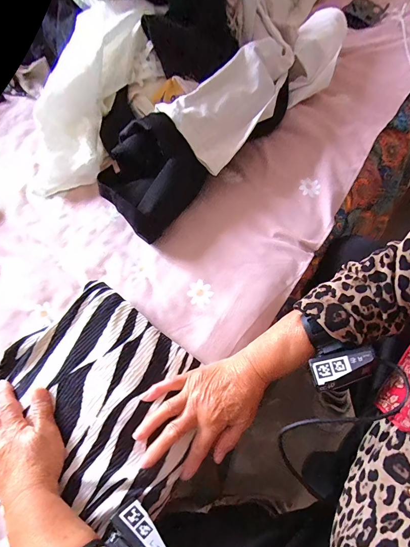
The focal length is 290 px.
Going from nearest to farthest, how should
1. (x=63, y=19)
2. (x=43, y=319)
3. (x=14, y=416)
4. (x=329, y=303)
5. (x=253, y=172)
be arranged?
(x=329, y=303), (x=14, y=416), (x=43, y=319), (x=253, y=172), (x=63, y=19)

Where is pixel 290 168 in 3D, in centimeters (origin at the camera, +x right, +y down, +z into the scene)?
(15.8, -18.0, 55.7)

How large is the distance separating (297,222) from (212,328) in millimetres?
223

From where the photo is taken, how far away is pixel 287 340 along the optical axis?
316 mm

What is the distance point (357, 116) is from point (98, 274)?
1.766 ft

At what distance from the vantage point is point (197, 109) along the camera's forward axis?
501mm

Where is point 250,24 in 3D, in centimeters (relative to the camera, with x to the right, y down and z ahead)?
(9.0, -44.0, 62.0)

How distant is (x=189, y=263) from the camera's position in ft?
1.52

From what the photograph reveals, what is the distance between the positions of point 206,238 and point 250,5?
0.43m

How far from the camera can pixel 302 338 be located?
1.018 ft

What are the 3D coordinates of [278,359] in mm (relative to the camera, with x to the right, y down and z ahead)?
(85, 100, 316)

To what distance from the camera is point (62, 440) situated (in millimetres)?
324

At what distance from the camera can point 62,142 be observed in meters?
0.58

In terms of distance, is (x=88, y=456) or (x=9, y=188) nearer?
(x=88, y=456)

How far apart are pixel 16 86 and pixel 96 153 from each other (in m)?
0.36

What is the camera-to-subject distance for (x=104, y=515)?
277 millimetres

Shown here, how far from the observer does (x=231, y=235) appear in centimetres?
47.8

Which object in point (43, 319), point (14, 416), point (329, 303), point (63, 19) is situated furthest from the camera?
point (63, 19)

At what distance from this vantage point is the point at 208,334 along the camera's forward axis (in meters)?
0.40

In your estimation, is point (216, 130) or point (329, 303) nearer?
point (329, 303)

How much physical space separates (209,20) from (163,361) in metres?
0.59

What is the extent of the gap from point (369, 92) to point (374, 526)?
2.288ft

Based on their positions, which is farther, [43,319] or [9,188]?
[9,188]
